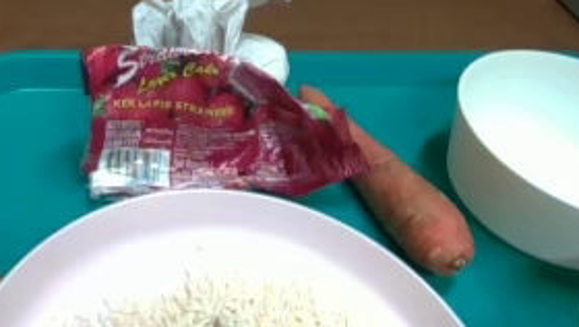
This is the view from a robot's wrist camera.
What is the depth value of the spot at (439, 119)? -> 39.5cm.
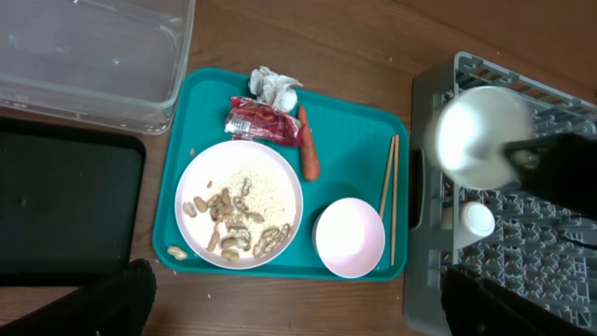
What is the depth value of the spot at (471, 70)? -> 57.9cm.
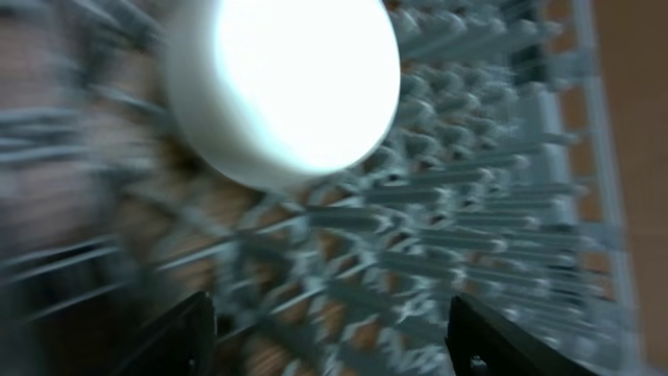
What is the depth value of the spot at (203, 356)? -> 8.9cm.
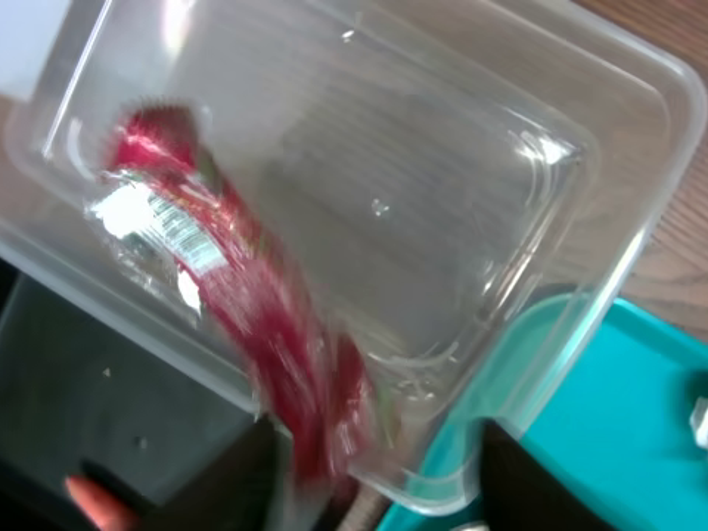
What is the depth value of the spot at (491, 21)? -> 25.4cm.
